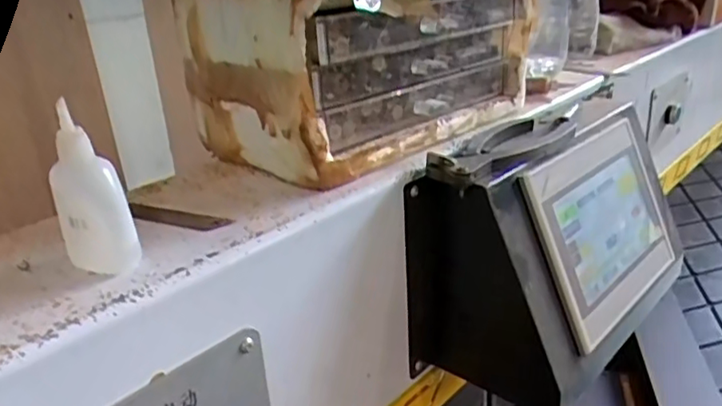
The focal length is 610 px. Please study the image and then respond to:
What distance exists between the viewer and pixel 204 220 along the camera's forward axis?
38.7 centimetres

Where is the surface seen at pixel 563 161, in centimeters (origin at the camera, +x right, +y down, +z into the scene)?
(16.7, -3.4, 50.8)

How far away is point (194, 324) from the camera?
0.338 m

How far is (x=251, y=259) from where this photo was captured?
1.177ft

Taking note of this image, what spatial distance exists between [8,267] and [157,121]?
4.470 ft

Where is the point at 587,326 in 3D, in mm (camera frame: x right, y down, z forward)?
(176, 96, 476)

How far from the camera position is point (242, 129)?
0.464m

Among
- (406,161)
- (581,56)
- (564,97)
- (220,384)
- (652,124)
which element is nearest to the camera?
(220,384)

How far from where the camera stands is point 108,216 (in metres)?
0.324

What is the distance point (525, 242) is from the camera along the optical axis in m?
0.454

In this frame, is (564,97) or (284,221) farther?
(564,97)

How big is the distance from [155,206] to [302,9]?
0.544 feet

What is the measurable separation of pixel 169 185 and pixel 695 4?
794 mm

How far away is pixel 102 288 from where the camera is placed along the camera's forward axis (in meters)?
0.320

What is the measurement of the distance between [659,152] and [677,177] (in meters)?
0.135

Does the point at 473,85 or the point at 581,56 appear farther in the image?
the point at 581,56

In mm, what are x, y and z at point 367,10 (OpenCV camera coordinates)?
(5, -130, 415)

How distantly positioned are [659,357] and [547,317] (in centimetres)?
53.7

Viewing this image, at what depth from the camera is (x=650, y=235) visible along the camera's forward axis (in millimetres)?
585

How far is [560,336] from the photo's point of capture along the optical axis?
463 mm

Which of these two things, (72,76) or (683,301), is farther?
(72,76)

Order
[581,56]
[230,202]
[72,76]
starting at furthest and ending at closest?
[72,76], [581,56], [230,202]

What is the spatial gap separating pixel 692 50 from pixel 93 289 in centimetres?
93.4
